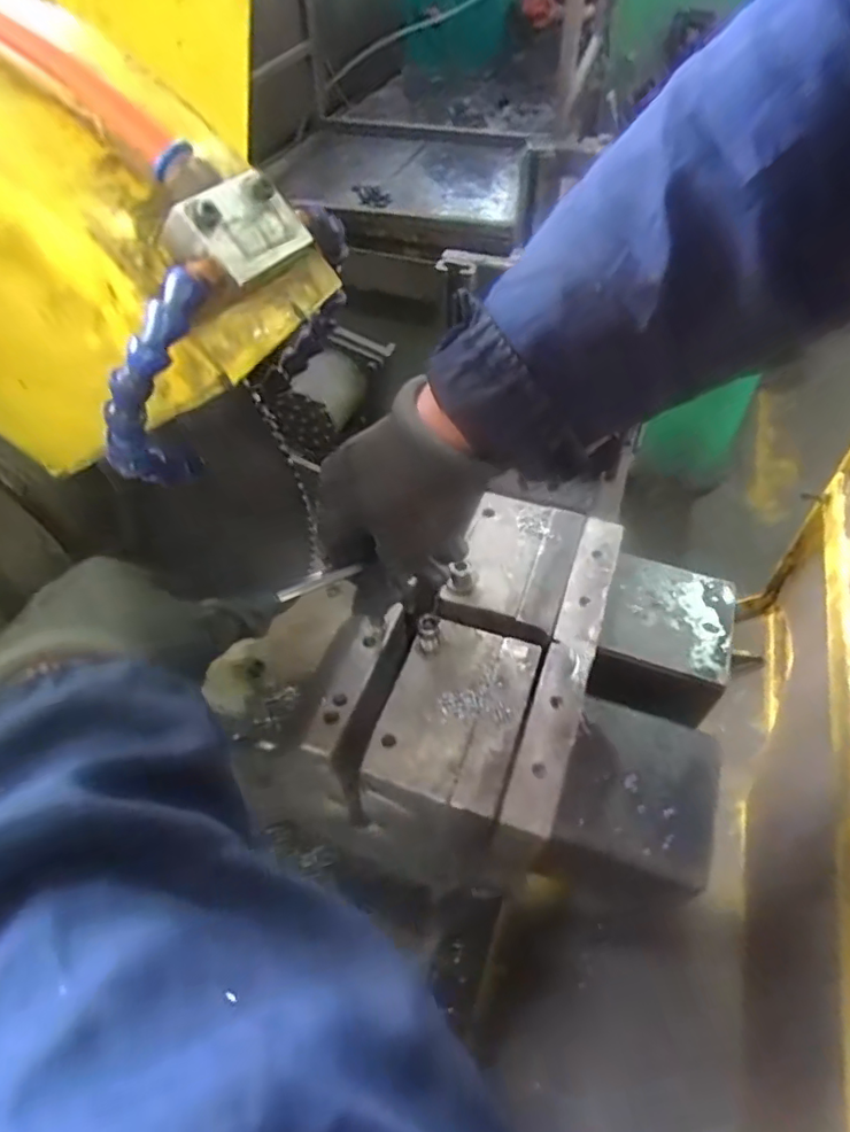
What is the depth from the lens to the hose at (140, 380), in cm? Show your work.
Edges: (173, 266), (152, 482)
Physical size parallel to the image plane: about 8.7 cm
Size in pixels = sqrt((173 - 152)^2 + (482 - 266)^2) = 217 px
Focal length: about 640 px
Depth = focal length * physical size / size in pixels = 640 * 8.7 / 217 = 25.7 cm
